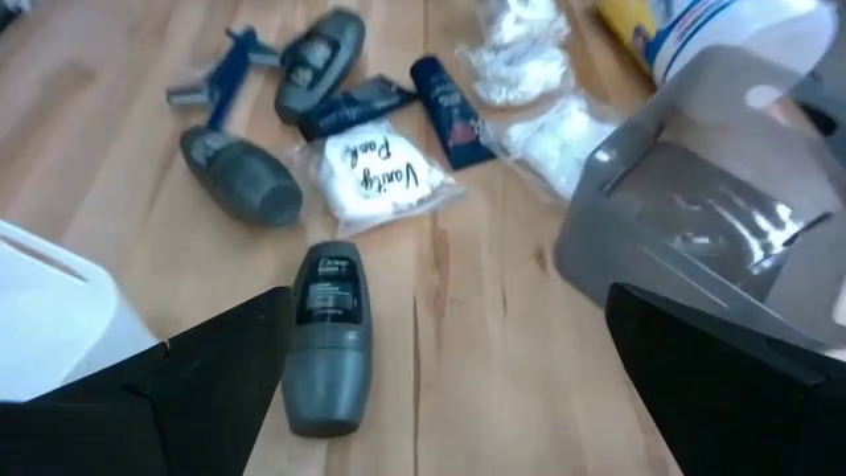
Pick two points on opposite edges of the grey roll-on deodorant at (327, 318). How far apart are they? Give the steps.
Real size: about 10.6 cm
Edge pixels: (327, 242), (327, 436)
Size in the image = 436 - 242 = 194 px
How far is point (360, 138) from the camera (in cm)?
29.8
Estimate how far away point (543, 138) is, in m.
0.32
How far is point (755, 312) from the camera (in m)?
0.19
